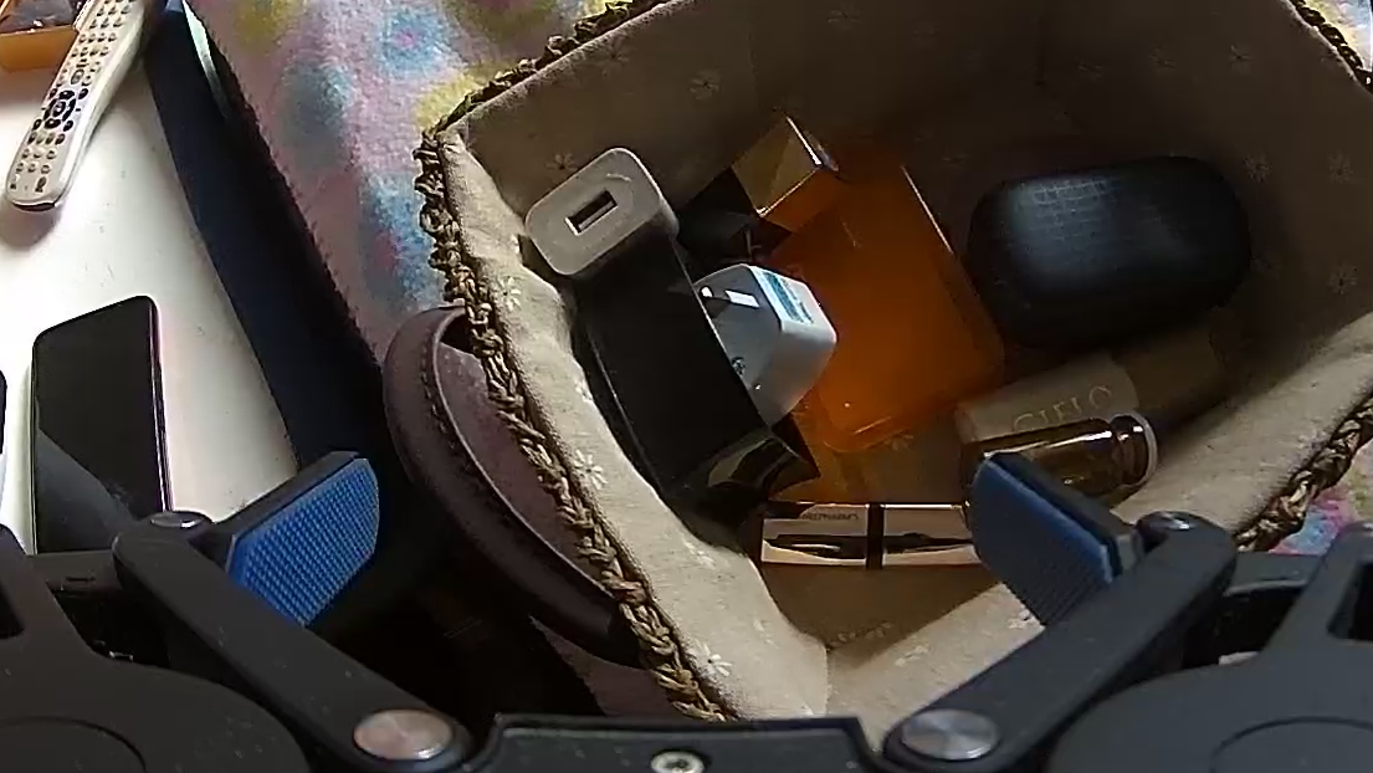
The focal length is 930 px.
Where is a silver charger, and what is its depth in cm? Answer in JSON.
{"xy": [595, 213], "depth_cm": 22.2}
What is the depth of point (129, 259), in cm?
39.2
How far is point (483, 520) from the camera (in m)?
0.152
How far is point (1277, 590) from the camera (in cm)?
7.5
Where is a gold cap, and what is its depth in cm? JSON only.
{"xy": [784, 175], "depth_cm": 24.2}
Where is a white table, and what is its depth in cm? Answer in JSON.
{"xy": [144, 234], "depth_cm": 40.0}
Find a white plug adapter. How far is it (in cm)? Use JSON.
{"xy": [767, 336], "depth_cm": 22.0}
